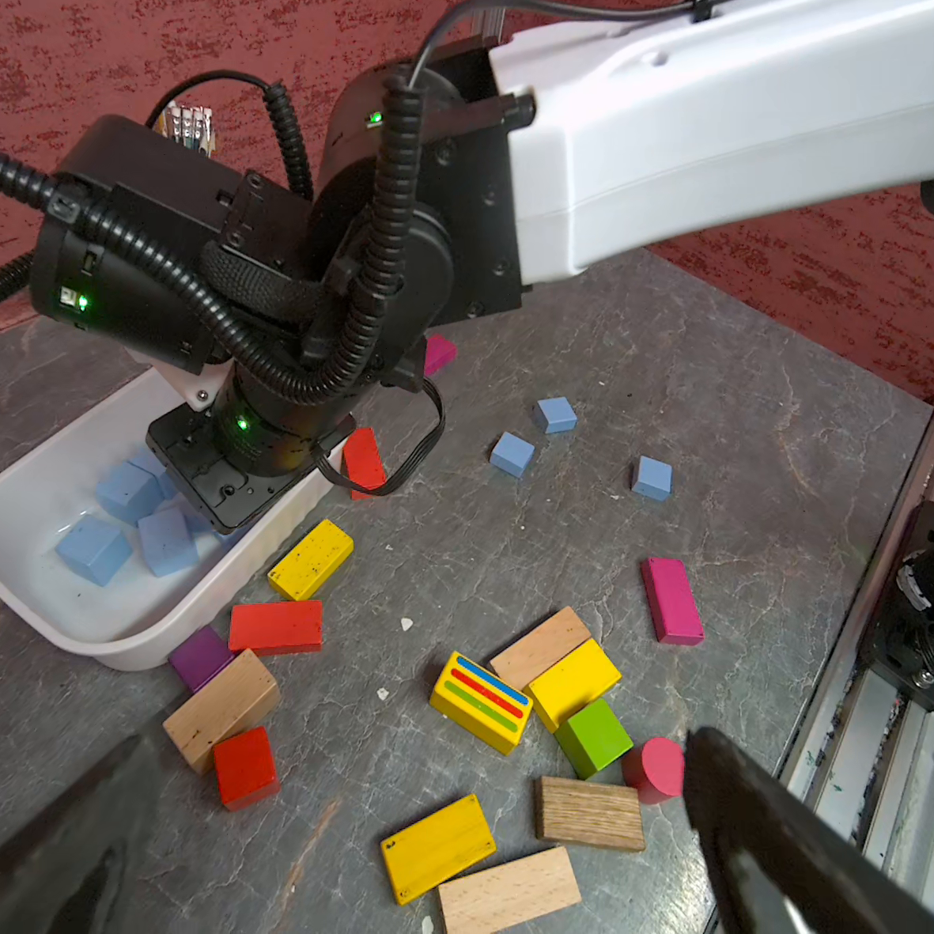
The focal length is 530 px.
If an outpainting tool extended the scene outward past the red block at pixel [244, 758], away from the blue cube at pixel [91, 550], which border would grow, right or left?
right
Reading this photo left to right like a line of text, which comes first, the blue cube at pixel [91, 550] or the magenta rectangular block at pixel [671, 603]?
the blue cube
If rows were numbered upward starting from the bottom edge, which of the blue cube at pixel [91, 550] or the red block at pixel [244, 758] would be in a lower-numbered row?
the red block
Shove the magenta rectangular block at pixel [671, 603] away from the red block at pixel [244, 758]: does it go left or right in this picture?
right
